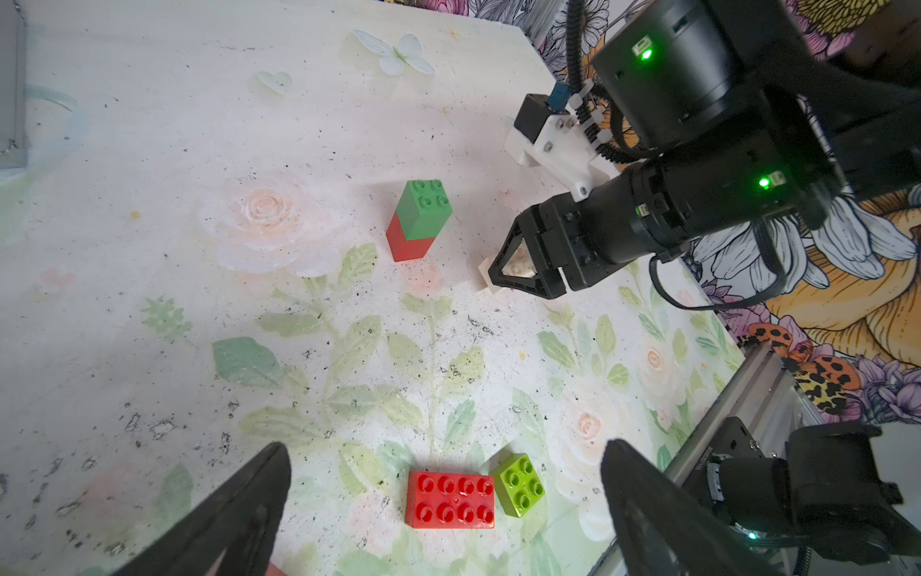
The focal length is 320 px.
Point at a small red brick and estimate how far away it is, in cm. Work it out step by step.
Pixel: (449, 500)
Opposite edges: (407, 500), (494, 500)
Span in the image = 494 - 407 = 87 px
Physical span: about 6.6 cm
Depth = focal length * physical span / span in the image = 320 * 6.6 / 87 = 24.3 cm
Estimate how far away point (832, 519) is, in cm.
27.1
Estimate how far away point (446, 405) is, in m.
0.28
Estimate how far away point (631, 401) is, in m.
0.37
